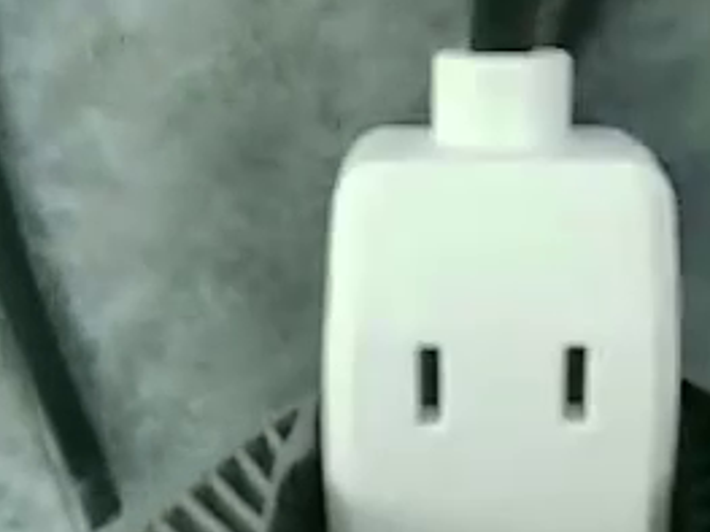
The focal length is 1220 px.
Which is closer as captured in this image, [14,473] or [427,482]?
[427,482]

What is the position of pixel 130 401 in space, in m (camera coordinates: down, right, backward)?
(0.013, -0.022, -0.124)

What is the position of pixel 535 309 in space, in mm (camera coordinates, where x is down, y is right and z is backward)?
(3, 14, -97)

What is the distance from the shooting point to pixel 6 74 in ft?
0.373

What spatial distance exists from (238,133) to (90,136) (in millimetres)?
13

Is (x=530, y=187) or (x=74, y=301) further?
(x=74, y=301)

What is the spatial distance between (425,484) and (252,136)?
0.118 ft

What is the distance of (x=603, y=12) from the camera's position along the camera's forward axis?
0.107 meters

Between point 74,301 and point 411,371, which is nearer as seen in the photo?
point 411,371

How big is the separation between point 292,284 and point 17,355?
27 mm

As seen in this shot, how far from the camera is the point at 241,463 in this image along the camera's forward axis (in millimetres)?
108

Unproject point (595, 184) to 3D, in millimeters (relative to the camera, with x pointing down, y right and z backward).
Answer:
(-6, 19, -95)

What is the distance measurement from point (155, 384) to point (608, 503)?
0.047 m

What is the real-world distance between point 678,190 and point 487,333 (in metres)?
0.028

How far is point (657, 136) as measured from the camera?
4.35 inches

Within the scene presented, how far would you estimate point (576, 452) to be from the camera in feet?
0.324

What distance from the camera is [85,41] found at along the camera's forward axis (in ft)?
0.368

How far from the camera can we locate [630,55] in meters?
0.108

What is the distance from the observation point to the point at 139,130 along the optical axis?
0.115m

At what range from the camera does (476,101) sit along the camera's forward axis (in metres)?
0.098
